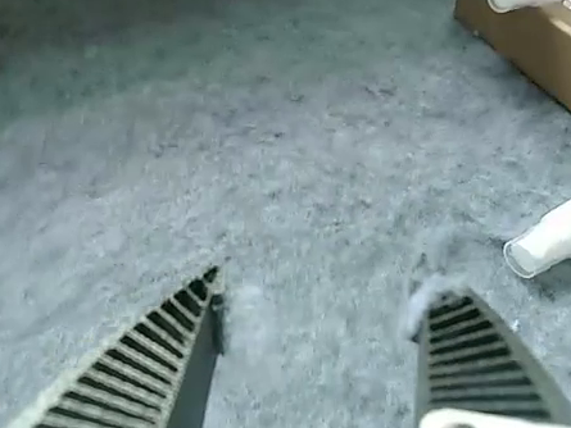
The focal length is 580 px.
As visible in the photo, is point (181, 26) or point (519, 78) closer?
point (519, 78)

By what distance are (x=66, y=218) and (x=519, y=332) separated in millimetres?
214

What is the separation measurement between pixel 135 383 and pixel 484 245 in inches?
8.32

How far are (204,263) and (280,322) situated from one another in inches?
1.80

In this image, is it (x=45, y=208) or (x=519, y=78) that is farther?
(x=519, y=78)

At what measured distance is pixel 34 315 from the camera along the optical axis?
0.832ft

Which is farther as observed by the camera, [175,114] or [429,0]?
[429,0]

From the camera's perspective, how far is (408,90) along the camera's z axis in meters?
0.33

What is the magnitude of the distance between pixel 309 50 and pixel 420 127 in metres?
0.09

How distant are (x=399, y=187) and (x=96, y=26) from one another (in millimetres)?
233

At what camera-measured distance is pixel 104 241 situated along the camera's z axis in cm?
27.6

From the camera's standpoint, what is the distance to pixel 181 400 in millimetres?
94

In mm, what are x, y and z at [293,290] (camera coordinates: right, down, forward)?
(3, 34, 258)

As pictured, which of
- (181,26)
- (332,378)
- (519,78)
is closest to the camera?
(332,378)

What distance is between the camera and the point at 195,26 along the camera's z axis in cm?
37.6

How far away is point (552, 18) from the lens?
305 mm

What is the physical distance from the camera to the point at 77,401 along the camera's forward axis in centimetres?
8.7

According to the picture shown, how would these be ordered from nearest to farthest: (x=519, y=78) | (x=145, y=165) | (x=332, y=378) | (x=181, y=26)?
(x=332, y=378) < (x=145, y=165) < (x=519, y=78) < (x=181, y=26)

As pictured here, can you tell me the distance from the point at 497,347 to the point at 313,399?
0.14 metres

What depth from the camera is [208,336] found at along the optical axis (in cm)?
11.3

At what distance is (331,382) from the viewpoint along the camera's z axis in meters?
0.23

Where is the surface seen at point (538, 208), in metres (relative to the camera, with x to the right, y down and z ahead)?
(0.120, -0.003, 0.282)

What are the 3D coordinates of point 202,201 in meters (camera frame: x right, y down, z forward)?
(-0.042, -0.006, 0.289)
